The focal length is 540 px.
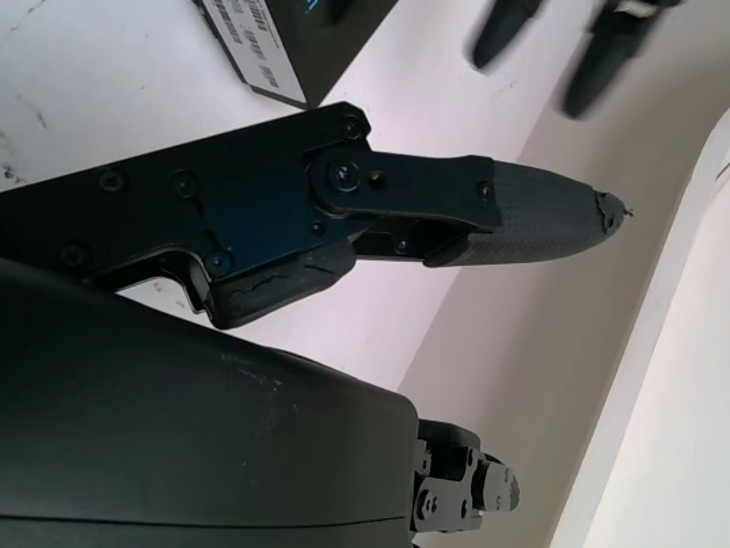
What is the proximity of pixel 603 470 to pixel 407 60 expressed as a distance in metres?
0.58

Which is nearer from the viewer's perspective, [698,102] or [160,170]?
[160,170]

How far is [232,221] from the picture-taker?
82 millimetres

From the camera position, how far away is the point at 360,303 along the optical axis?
52.2 cm

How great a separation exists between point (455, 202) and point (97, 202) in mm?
57

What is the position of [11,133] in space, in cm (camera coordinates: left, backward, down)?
(12.6, -19.1, -5.0)

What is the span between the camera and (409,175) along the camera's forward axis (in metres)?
0.09

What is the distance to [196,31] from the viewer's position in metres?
0.24

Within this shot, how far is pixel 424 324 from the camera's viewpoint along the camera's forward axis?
0.74 meters

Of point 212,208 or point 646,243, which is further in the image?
point 646,243

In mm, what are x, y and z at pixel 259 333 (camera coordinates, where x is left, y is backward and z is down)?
(75, -384, 42)

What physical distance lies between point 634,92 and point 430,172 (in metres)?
1.21

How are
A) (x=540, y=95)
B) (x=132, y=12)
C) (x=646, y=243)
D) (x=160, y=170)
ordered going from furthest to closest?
(x=646, y=243) → (x=540, y=95) → (x=132, y=12) → (x=160, y=170)

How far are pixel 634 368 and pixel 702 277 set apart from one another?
0.30m

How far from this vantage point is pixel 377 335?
60.0cm

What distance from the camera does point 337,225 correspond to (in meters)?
0.09

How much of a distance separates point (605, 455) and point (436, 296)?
30.7cm

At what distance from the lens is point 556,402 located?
886 millimetres

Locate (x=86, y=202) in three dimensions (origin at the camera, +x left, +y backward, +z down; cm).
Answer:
(3.9, -7.5, -1.0)

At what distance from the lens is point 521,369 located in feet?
3.12

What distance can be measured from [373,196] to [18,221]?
0.167 feet

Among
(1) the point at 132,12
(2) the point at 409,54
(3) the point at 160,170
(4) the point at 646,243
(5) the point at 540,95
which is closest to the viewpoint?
(3) the point at 160,170

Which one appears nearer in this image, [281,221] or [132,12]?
[281,221]
